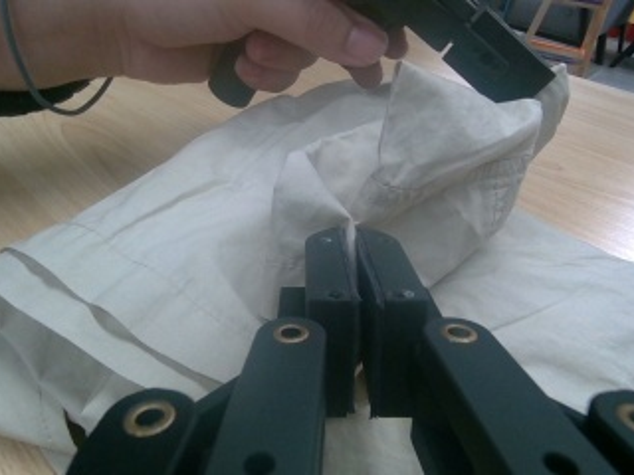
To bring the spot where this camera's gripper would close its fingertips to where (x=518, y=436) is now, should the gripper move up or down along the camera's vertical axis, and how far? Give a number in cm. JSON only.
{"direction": "down", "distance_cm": 1.7}

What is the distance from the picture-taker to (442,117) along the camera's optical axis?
0.384 ft

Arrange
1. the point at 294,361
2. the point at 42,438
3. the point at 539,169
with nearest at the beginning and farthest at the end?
1. the point at 294,361
2. the point at 42,438
3. the point at 539,169

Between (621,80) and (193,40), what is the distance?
3.300m

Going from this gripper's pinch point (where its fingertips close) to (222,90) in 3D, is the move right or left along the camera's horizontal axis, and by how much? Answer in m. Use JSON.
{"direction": "left", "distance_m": 0.055}

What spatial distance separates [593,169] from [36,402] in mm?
337

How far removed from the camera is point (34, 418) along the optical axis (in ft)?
0.379

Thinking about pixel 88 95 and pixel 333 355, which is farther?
pixel 88 95

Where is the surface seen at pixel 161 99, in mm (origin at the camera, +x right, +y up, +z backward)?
(-113, 100, -311)

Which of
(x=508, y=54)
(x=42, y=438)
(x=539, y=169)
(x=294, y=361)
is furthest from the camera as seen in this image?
(x=539, y=169)

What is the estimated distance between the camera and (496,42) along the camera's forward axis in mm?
166

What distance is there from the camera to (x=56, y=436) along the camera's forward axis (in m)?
0.106

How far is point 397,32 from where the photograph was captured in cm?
18.3

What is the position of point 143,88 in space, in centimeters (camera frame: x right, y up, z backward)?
(-13.2, 11.4, -32.4)

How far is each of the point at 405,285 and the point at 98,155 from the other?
221mm

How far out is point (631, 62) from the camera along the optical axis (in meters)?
3.082

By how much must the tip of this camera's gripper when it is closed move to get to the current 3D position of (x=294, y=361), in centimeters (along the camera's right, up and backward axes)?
(-1.1, -1.2, 4.9)

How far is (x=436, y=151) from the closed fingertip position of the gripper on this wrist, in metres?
0.039

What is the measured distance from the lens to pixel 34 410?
0.382ft

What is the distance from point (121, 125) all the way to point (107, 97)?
4.6cm

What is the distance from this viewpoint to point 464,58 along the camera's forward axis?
172 millimetres

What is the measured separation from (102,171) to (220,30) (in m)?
0.104

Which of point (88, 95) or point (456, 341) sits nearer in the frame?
point (456, 341)

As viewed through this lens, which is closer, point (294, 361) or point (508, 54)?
point (294, 361)

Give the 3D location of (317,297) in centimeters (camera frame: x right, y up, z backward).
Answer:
(0.0, -1.1, -7.8)

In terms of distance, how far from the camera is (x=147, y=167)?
0.238m

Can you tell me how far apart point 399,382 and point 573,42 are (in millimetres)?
2762
